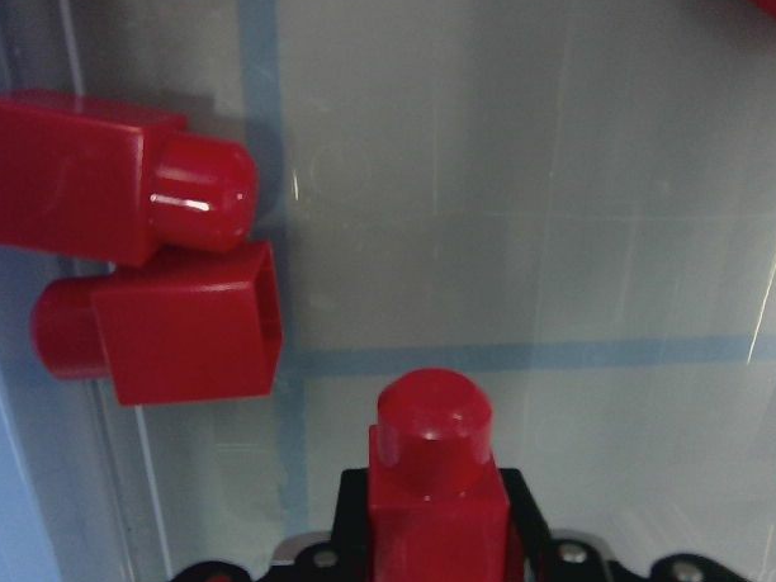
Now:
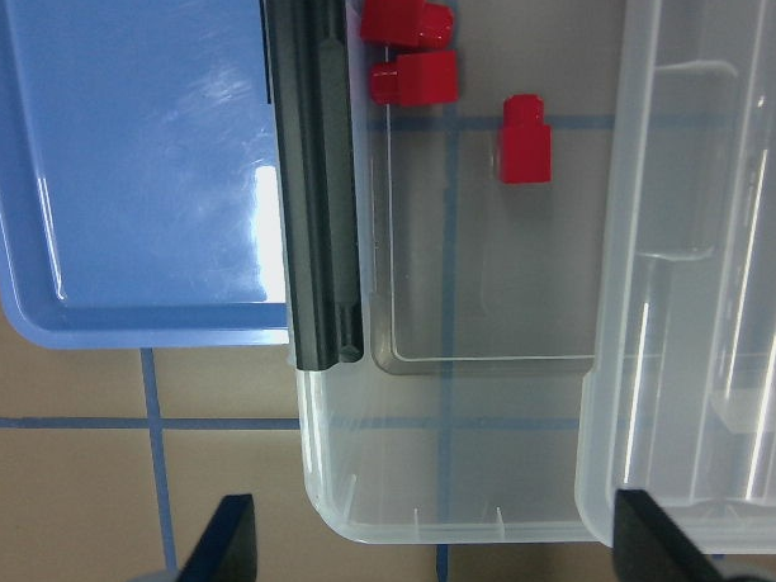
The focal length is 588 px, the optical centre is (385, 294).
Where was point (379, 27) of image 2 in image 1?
[25, 222]
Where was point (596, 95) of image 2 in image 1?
[603, 307]
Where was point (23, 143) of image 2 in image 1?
out of view
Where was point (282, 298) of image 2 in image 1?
out of view
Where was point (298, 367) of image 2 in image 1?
out of view
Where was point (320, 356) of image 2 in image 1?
out of view
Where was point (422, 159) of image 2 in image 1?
[227, 437]
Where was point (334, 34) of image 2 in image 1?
out of view
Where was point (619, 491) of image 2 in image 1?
on the gripper
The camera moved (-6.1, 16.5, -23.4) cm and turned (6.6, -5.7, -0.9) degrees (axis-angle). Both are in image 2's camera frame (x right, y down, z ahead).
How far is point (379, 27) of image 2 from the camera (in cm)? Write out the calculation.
Match in image 1: (25, 222)
Lens distortion: small
With the camera's turn undone = (25, 222) rotated by (-6.6, 5.7, 0.9) degrees = (104, 287)
Parallax in x = 104 - 379 = -275 px
Pixels from centre = 104 - 385 = -281 px
Depth = (focal length * move right - pixels from centre * move ahead) / parallax = (588 * (-6.1) - (-281) * (-23.4)) / (-275) = (-3586.8 - 6575.4) / (-275) = -10162.2 / (-275) = 37.0 cm
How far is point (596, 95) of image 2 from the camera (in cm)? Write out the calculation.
Match in image 1: (603, 307)
Lens distortion: small
With the camera's turn undone = (603, 307) rotated by (-6.6, 5.7, 0.9) degrees = (674, 381)
Parallax in y = 381 - 95 = 286 px
Pixels from centre = 381 - 294 = 87 px
Depth = (focal length * move down - pixels from centre * move ahead) / parallax = (588 * 16.5 - 87 * (-23.4)) / 286 = (9702 - (-2035.8)) / 286 = 11737.8 / 286 = 41.0 cm
